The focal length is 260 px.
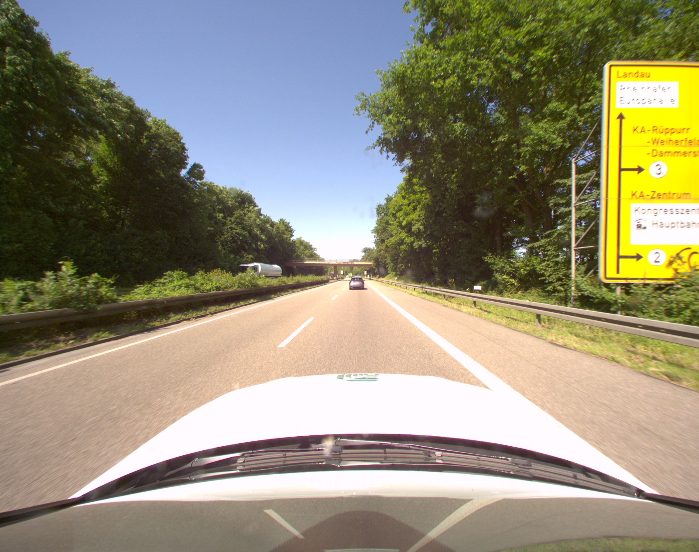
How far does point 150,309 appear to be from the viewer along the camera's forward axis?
9.24m

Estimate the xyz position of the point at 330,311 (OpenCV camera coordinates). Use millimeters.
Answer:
(-1048, 1589, 11415)

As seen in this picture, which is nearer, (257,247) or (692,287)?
(692,287)

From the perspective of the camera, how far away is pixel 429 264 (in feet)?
98.9

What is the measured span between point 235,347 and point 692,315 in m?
10.0

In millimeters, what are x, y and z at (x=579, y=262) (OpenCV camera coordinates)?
(7717, -407, 8962)

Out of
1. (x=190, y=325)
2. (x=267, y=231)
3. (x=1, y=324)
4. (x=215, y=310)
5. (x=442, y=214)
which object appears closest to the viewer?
(x=1, y=324)

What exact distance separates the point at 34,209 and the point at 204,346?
99.3ft

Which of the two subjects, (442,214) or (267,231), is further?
(267,231)

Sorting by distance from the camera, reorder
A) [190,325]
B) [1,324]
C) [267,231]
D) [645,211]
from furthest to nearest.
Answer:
[267,231] > [190,325] > [645,211] > [1,324]

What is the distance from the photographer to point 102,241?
82.7 ft

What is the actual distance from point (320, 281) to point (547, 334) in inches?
1651

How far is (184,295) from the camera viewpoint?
10617 mm

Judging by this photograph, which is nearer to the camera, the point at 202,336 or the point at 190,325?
the point at 202,336

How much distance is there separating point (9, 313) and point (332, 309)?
925 cm

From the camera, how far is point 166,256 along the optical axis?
34.9 meters

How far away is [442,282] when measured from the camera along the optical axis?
25.3 m

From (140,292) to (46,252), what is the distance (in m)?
18.2

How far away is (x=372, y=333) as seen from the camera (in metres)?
6.94

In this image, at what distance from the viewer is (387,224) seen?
43.3m

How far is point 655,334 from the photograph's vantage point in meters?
4.31

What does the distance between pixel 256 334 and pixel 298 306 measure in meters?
6.79

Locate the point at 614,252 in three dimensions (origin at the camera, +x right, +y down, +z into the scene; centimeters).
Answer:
(629, -53, 634)
